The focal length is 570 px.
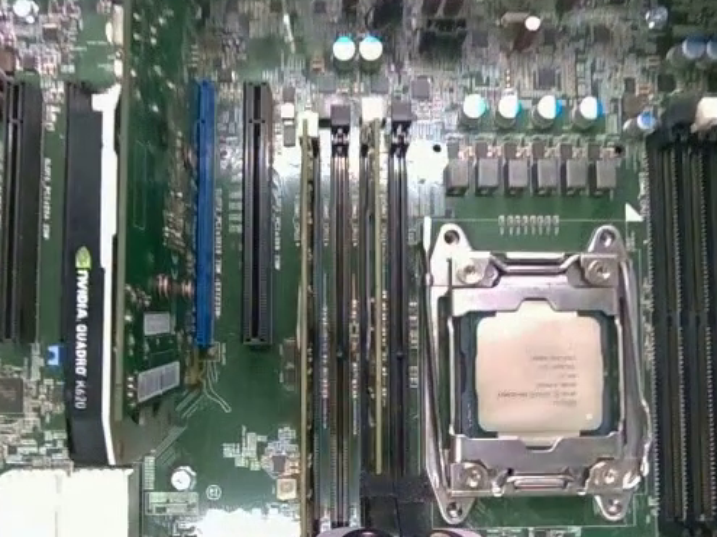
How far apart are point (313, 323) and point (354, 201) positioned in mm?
45

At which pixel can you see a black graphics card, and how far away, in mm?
[89, 259], 131 mm

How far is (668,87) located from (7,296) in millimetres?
244

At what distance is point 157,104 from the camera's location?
0.15m

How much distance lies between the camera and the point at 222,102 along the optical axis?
0.20 m

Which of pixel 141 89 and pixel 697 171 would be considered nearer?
pixel 141 89

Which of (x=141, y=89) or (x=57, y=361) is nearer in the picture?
(x=141, y=89)

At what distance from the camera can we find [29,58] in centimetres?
20.4

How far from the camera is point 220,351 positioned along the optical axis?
19.8 centimetres

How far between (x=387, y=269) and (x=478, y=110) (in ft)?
0.21

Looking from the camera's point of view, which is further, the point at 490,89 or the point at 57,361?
the point at 490,89

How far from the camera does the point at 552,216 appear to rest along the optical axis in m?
0.20

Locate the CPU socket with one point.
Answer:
(541, 362)

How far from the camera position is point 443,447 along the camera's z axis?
19.4cm

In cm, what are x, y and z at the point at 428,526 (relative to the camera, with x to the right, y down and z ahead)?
(1.6, 5.9, 13.0)

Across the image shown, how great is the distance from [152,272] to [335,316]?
0.228 feet

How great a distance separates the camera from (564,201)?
0.672ft

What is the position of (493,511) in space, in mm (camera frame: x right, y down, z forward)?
(47, 84, 195)

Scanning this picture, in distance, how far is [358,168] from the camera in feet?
0.66
